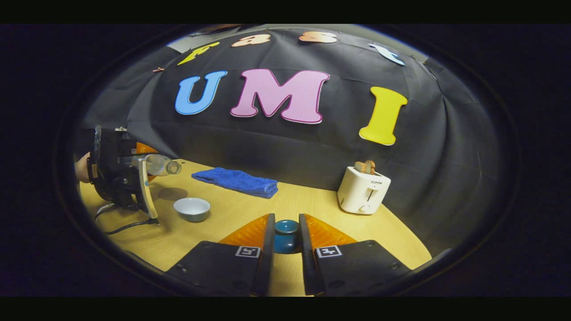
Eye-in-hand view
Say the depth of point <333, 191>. approx. 0.561 m
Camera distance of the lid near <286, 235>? approx. 0.115 m
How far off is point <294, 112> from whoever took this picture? approx. 0.462 m
